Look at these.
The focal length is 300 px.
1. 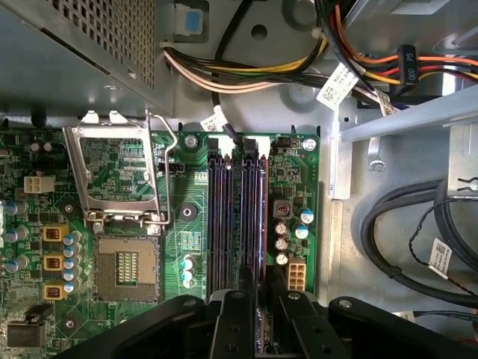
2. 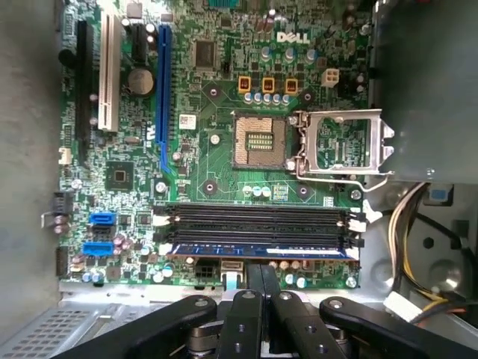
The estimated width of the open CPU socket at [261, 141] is 4 centimeters.
